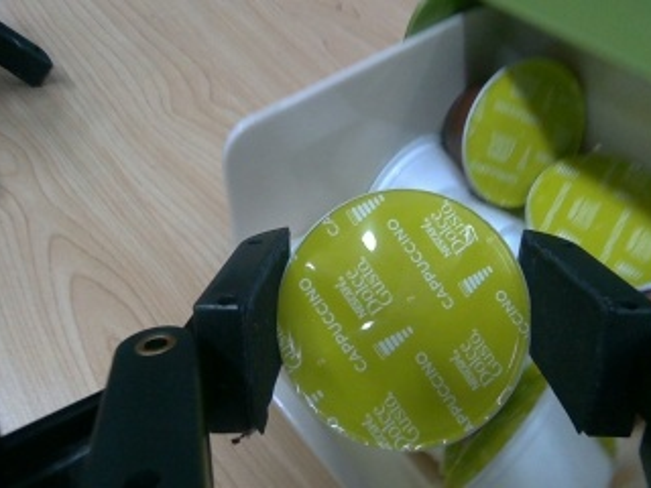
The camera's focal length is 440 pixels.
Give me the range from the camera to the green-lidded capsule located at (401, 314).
It's 0.075 meters away.
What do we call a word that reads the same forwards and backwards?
A palindrome
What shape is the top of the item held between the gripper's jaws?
The top of the held item is round.
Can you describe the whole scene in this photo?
A black gripper is holding a Nescafé Dolce Gusto cappuccino capsule above an open container. More capsules lie inside the container, which rests on a surface with a wood-grain pattern.
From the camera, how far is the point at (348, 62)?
About 0.334 meters.
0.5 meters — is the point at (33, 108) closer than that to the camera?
Yes
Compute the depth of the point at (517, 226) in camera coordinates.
The depth is 0.144 meters.
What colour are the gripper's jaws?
The gripper's jaws are black.
